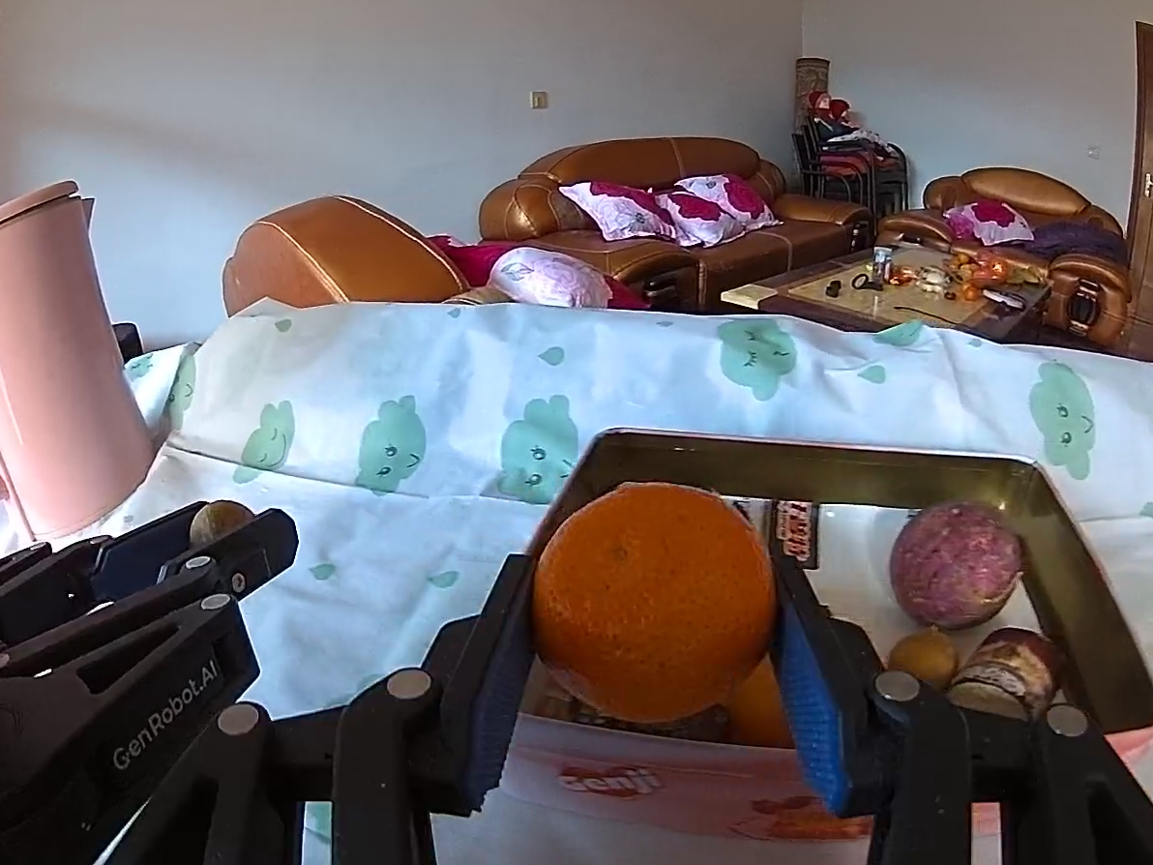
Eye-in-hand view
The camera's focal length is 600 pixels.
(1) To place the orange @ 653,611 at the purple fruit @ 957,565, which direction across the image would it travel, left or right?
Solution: right
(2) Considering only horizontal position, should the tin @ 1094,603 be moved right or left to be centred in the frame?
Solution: left
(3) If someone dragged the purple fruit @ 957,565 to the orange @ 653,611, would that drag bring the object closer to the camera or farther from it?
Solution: closer
